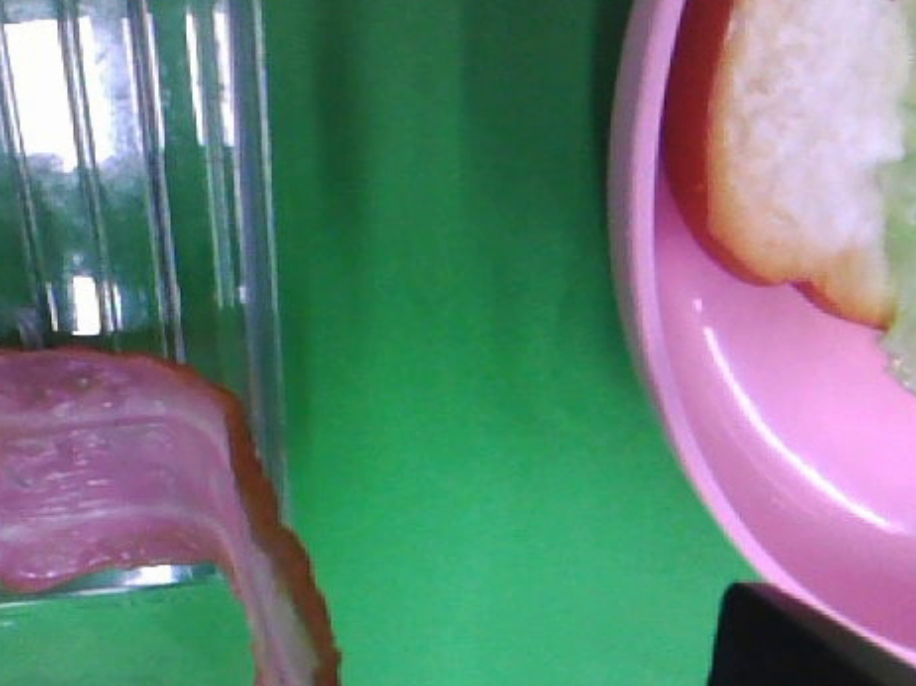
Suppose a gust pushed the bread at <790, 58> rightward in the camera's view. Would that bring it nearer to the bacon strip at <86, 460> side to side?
no
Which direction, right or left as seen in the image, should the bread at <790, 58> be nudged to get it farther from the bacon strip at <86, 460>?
right
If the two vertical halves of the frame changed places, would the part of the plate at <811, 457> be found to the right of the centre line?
no
